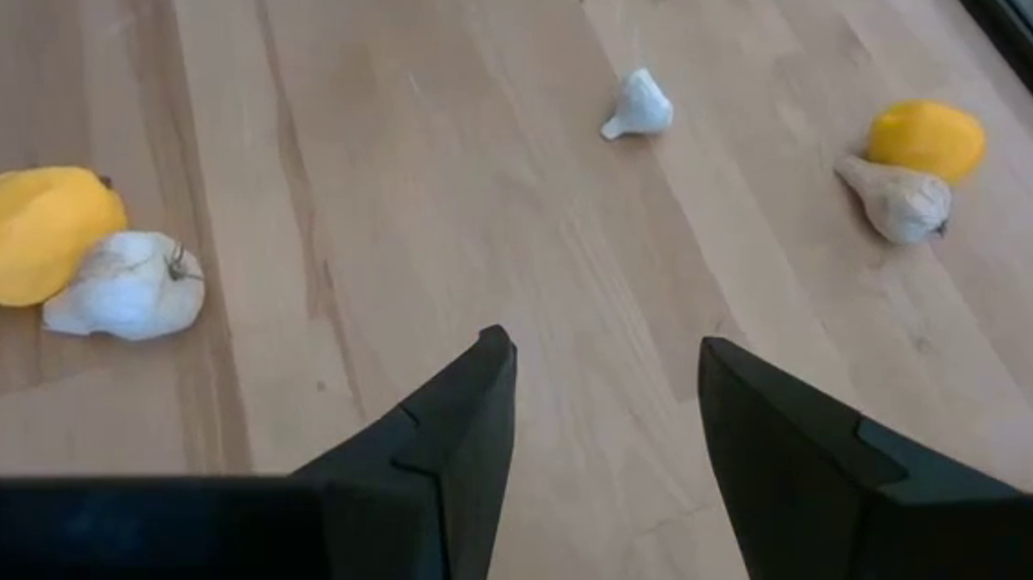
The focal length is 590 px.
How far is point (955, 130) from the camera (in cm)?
32.9
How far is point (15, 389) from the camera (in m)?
0.24
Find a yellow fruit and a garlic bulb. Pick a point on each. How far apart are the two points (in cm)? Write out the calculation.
Yellow fruit: at (48, 208), depth ≈ 23.1 cm
Garlic bulb: at (132, 296), depth ≈ 22.9 cm
Gap in the image plane ≈ 4.9 cm
Depth gap = 23.1 - 22.9 = 0.2 cm
Straight-line distance = √(gap in the image plane² + depth gap²) = √(4.9² + 0.2²) = 4.9 cm
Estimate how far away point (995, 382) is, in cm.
31.8
